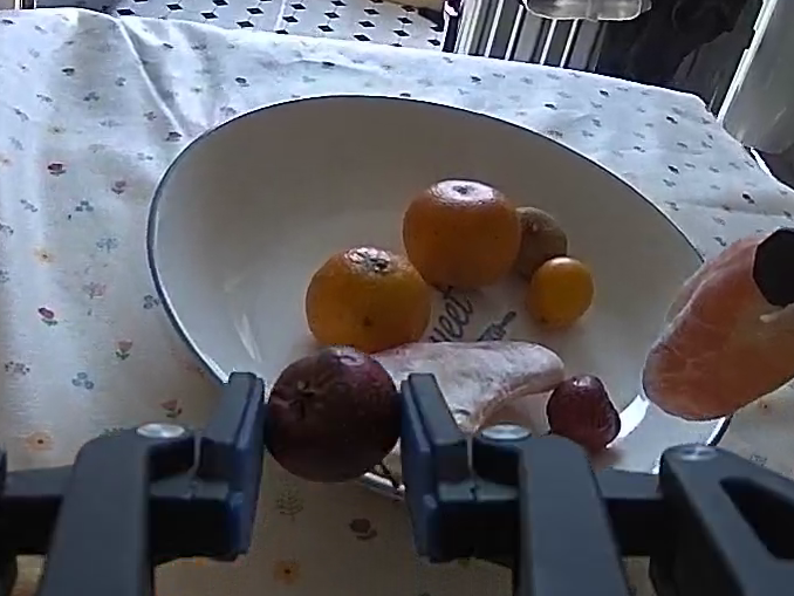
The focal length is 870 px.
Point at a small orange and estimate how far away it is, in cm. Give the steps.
Location: (368, 302)
Opposite edges: (306, 299), (431, 299)
Size in pixels = 431 - 306 = 125 px
Actual size ≈ 4.0 cm
Depth = focal length · actual size / size in pixels = 870 · 4.0 / 125 = 27.8 cm
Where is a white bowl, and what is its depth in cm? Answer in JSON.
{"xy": [283, 185], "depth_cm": 33.1}
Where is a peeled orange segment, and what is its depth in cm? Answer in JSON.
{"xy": [726, 349], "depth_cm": 19.8}
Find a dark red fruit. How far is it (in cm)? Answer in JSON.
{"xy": [582, 412], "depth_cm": 26.1}
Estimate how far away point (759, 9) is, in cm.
123.8
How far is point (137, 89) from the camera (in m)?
0.412
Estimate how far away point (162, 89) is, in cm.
41.6
